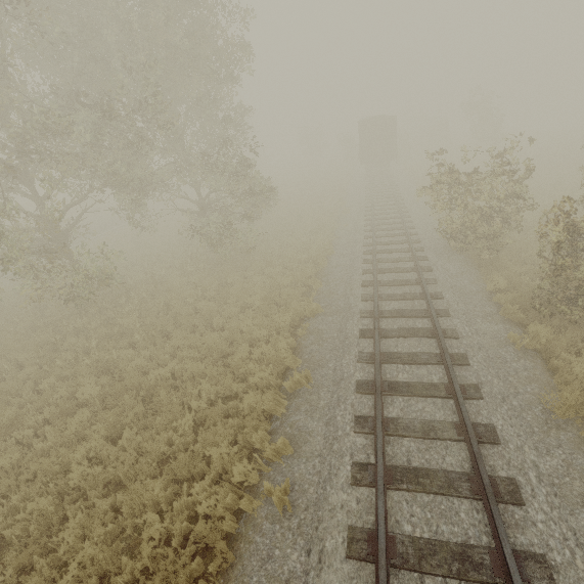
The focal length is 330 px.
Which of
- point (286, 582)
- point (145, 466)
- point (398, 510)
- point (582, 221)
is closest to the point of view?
point (286, 582)

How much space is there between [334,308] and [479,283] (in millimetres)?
4911

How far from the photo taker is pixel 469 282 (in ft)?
36.4

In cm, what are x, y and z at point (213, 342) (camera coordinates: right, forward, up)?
(-242, 999, -155)

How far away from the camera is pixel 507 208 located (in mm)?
11243

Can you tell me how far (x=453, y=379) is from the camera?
22.2 feet

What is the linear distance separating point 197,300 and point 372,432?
30.9 ft

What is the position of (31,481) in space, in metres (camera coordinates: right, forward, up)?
(-5.73, 7.04, -4.16)

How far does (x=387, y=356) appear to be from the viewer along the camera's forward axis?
26.2 feet

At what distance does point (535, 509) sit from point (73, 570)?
273 inches

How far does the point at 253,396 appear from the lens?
7.71 metres

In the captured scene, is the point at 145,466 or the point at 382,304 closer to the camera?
the point at 145,466

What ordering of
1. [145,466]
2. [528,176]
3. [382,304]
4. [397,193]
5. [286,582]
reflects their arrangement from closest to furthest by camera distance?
[286,582] → [145,466] → [382,304] → [528,176] → [397,193]

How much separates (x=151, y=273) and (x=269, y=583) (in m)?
14.0

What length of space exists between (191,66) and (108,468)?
553 inches

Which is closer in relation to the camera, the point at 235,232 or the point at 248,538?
the point at 248,538

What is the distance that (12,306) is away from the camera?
15.9m

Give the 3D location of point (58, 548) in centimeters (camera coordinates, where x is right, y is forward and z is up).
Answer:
(-405, 554, -446)

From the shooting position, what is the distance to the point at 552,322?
29.0 ft

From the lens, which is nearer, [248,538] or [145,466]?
[248,538]

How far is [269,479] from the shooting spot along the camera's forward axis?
581 cm

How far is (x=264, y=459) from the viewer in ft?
20.8
